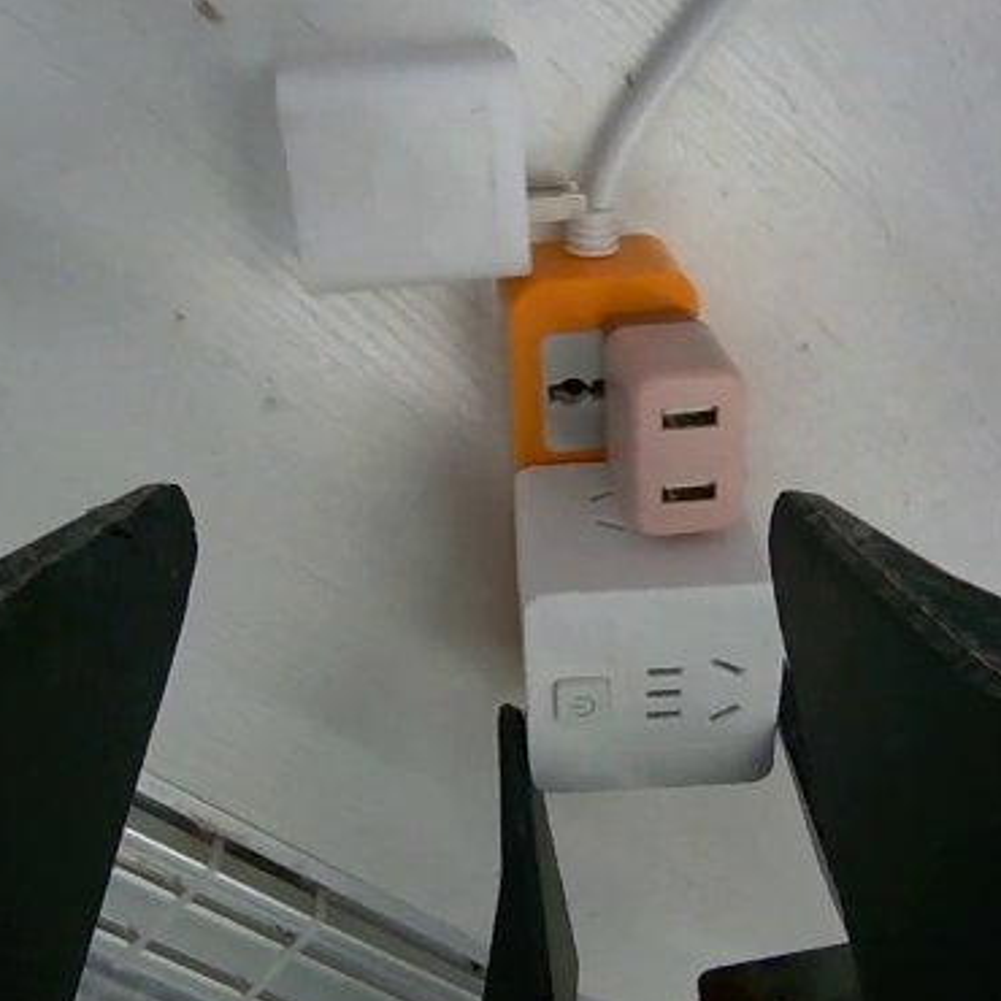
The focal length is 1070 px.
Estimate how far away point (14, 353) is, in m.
0.288
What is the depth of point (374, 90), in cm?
24.1
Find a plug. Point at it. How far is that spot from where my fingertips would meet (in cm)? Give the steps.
Where the fingertips would meet: pixel (477, 517), depth: about 14.9 cm
Plug: pixel (677, 388), depth: about 22.8 cm
Ahead = object depth - fingertip depth = 22.8 - 14.9 = 7.9 cm
Right of the fingertips: about 4.0 cm
Down from the fingertips: about -1.9 cm
Straight-line distance = sqrt(ahead^2 + right^2 + down^2) = sqrt(7.9^2 + 4.0^2 + (-1.9)^2) = 9.1 cm
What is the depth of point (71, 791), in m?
0.113
